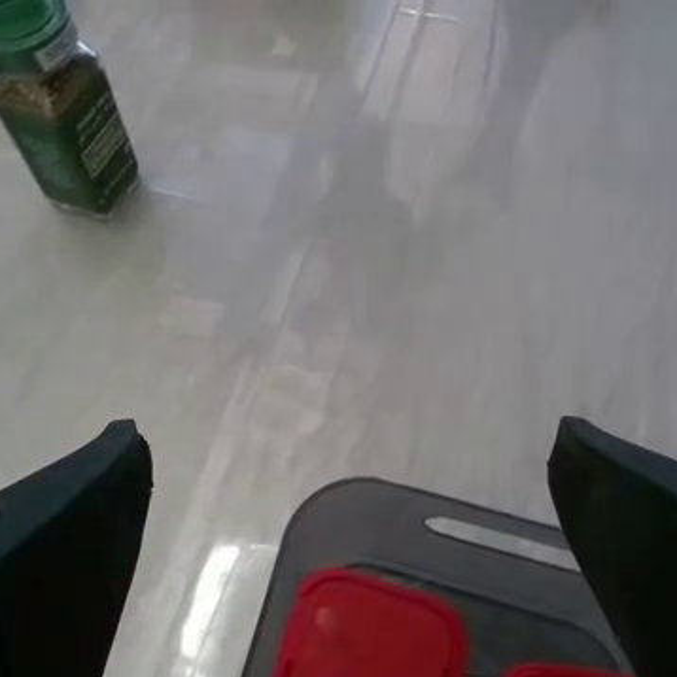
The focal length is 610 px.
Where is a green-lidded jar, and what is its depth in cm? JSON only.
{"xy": [46, 84], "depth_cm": 27.8}
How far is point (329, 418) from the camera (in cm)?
28.9
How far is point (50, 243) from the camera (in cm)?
34.5
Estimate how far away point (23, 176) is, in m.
0.369
